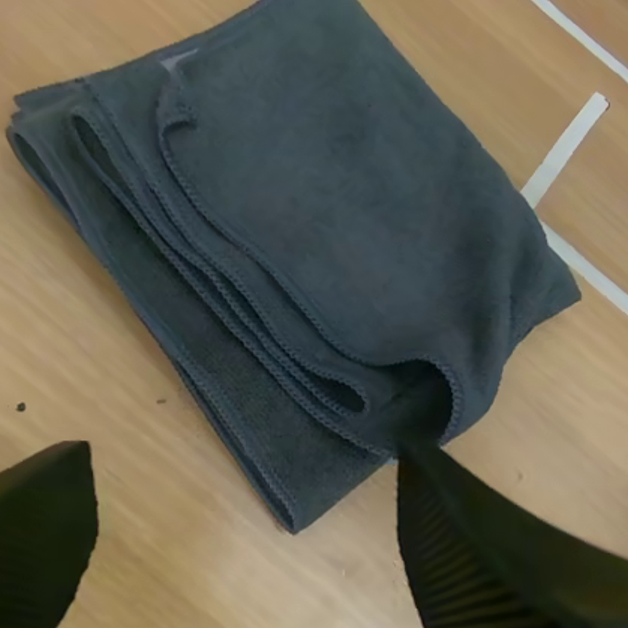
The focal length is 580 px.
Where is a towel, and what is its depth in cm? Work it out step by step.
Pixel: (312, 248)
Edges: (174, 44), (455, 435)
Span in pixels = √((455 − 174)² + (435 − 44)²) = 481 px
Actual span ≈ 20.4 cm
Depth = focal length × actual span ÷ span in pixels = 580 × 20.4 ÷ 481 = 24.6 cm
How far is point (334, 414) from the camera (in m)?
0.22
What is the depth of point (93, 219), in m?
0.22
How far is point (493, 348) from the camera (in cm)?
23.3
